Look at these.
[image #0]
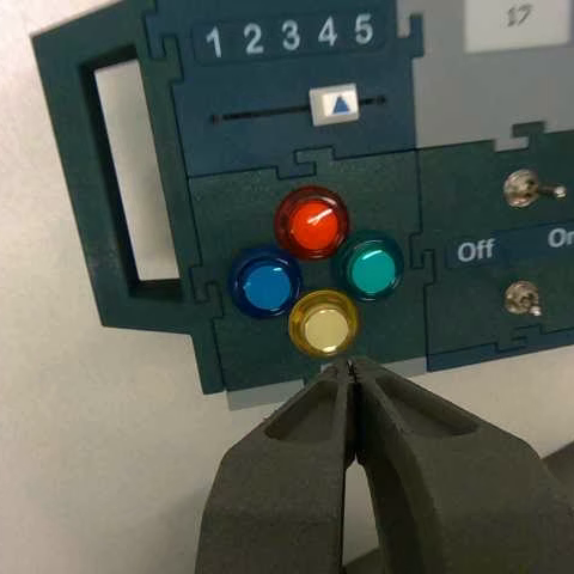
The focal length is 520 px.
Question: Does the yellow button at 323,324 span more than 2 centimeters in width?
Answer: Yes

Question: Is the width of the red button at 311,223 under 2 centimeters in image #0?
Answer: No

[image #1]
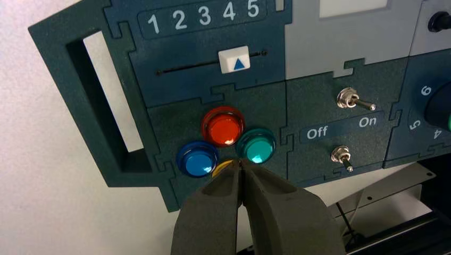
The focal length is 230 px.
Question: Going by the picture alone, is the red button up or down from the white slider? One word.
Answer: Down

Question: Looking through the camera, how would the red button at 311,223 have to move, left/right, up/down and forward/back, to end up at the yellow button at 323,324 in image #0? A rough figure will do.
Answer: Right 1 centimeter, down 4 centimeters, forward 1 centimeter

